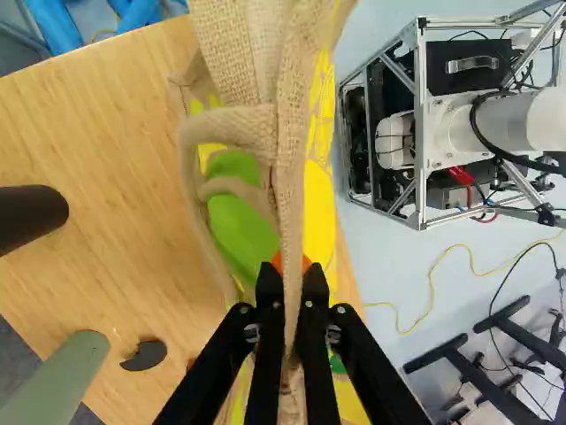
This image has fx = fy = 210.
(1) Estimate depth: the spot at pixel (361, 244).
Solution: Roughly 1286 mm.
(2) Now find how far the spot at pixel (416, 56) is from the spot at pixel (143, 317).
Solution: They're about 838 mm apart.
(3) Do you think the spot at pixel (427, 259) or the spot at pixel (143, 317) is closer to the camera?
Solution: It looks like the spot at pixel (143, 317) is nearer.
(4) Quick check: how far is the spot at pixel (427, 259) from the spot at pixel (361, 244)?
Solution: It's about 537 mm.
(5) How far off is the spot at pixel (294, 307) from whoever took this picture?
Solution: The spot at pixel (294, 307) sits about 113 mm away.
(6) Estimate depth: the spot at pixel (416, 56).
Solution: Maybe 518 mm.
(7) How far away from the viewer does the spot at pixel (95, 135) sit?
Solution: The spot at pixel (95, 135) sits about 292 mm away.
